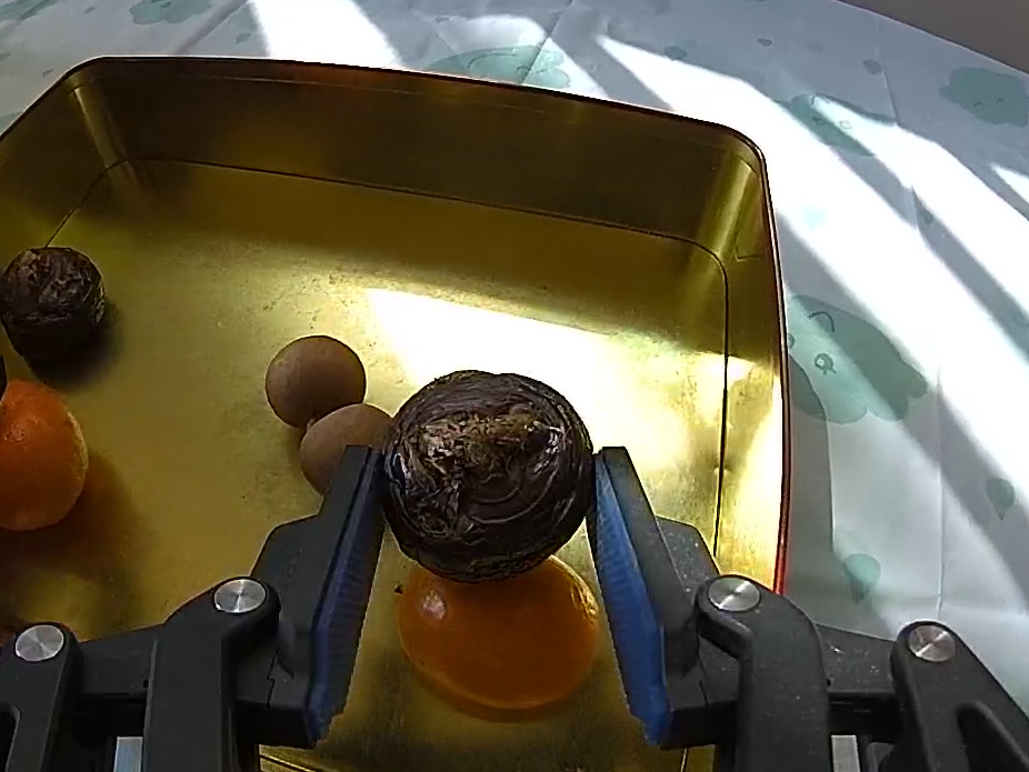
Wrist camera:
Query: If the picture were gradually cropped from its right side, which of the dark brown wrinkled fruit @ (x=485, y=457) or the small orange @ (x=16, y=467) would survive longer?
A) the dark brown wrinkled fruit
B) the small orange
Result: B
Query: Seen from the reverse side of a transparent slide of this photo, which side of the small orange @ (x=16, y=467) is the dark brown wrinkled fruit @ (x=485, y=457) on: left or right?
A) right
B) left
Result: B
